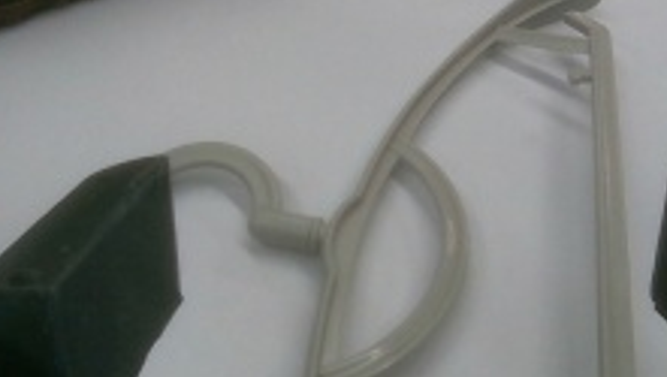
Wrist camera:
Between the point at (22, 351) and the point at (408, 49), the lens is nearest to the point at (22, 351).
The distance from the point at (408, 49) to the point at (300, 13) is 7 centimetres.
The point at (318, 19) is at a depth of 36 centimetres.
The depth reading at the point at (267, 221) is 25 centimetres.
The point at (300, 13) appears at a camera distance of 37 centimetres.
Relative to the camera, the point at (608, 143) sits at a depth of 27 centimetres.
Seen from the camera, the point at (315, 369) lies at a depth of 21 centimetres.
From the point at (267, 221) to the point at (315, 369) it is 6 centimetres.
